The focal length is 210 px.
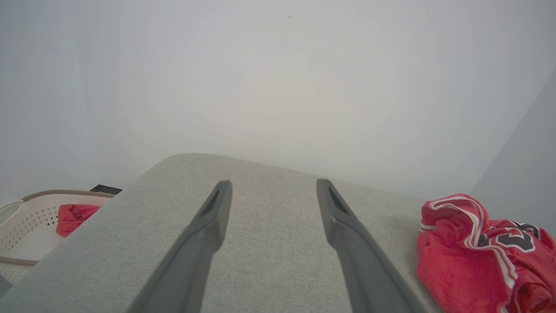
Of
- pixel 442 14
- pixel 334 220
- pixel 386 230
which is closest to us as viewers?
pixel 334 220

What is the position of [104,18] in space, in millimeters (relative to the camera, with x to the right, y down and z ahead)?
(-470, -358, 550)

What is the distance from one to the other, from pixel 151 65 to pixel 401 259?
0.735 metres

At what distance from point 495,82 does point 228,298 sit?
833mm

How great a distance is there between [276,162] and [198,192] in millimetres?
367

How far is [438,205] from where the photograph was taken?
31.2 cm

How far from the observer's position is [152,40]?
22.42 inches

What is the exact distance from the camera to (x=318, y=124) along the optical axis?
65.2cm

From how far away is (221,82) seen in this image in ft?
2.001

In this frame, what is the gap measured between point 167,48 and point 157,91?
0.441 ft

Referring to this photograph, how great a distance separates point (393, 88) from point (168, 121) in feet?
2.240

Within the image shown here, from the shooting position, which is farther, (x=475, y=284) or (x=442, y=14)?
(x=442, y=14)

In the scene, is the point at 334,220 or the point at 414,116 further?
the point at 414,116

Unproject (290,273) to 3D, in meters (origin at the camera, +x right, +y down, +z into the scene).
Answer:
(0.015, 0.151, 0.259)

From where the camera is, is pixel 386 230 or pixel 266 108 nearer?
pixel 386 230

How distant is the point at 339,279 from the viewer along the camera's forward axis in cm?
26.3

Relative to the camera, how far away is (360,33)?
1.772 ft

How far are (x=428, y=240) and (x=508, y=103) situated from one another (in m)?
0.616

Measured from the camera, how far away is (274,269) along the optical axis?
0.261 metres

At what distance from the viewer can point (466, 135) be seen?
65.2cm

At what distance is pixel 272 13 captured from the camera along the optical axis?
529 millimetres

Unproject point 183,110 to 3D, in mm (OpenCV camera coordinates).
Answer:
(-294, -123, 654)

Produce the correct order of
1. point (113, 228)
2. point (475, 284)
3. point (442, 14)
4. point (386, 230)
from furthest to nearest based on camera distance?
point (442, 14) → point (386, 230) → point (113, 228) → point (475, 284)
